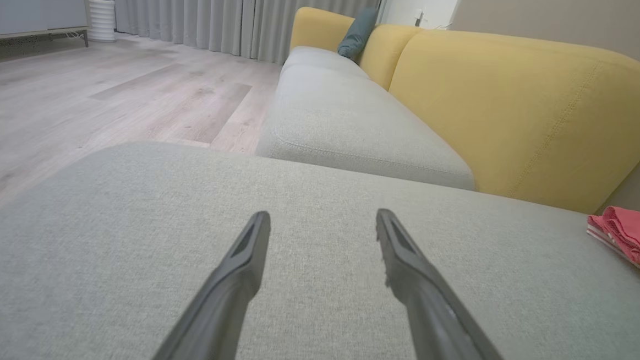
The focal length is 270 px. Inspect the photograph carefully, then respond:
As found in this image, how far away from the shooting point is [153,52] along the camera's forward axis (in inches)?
105.89

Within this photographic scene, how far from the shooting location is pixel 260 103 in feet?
6.504

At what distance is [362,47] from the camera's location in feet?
7.505

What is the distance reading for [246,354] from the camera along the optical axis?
173 mm

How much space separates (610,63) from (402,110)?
0.566m

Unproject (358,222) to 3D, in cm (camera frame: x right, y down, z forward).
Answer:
(4.6, 5.0, 31.7)

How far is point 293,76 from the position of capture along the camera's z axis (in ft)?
3.971

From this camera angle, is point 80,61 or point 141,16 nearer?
point 80,61

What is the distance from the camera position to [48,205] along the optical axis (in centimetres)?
26.3

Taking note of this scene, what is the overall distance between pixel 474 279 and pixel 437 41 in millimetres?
1196

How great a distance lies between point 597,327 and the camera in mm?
244

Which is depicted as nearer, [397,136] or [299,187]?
[299,187]

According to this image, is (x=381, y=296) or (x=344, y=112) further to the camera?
(x=344, y=112)

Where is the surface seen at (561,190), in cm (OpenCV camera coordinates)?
(58.4, 2.4, 62.6)

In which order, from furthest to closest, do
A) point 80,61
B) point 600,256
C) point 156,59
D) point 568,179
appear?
point 156,59 → point 80,61 → point 568,179 → point 600,256

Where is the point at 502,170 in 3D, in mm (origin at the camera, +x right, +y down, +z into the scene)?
(462, -23, 671)

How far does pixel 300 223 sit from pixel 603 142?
0.714 meters

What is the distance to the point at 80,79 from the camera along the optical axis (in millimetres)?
1635

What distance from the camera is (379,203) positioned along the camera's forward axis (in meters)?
0.365

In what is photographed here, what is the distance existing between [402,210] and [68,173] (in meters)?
0.425

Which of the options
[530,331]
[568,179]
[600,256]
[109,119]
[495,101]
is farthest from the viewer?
[109,119]

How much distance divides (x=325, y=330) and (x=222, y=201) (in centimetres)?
18.4

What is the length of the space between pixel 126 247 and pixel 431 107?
1.096 meters
